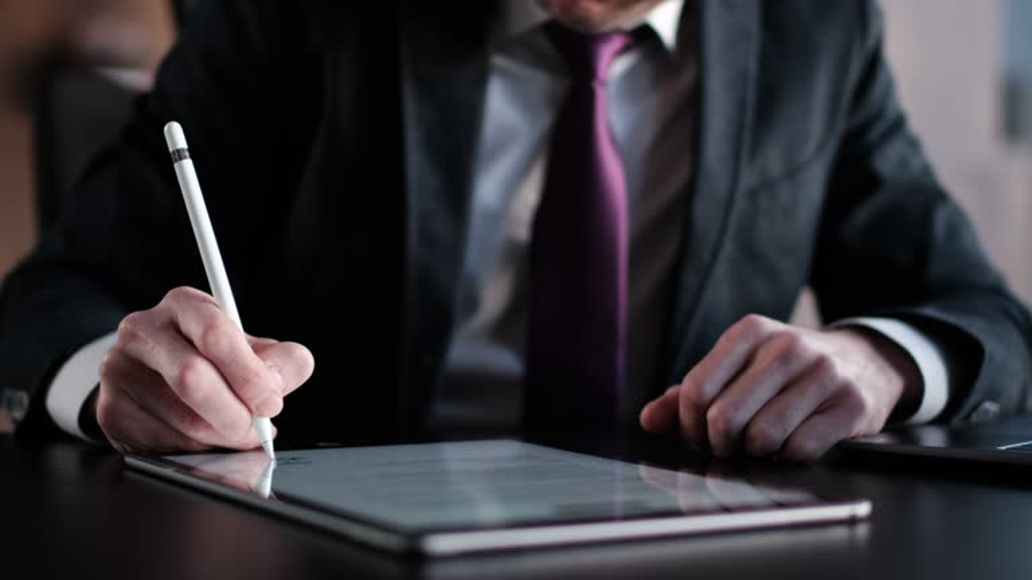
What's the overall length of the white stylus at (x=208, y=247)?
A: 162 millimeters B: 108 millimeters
A
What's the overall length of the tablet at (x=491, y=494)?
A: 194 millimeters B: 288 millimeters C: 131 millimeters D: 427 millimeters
B
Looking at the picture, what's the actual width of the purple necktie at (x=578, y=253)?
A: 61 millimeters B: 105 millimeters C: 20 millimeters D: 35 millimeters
A
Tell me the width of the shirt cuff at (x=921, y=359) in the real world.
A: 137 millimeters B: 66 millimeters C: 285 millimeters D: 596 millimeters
B
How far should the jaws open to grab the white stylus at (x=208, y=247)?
8 millimeters.
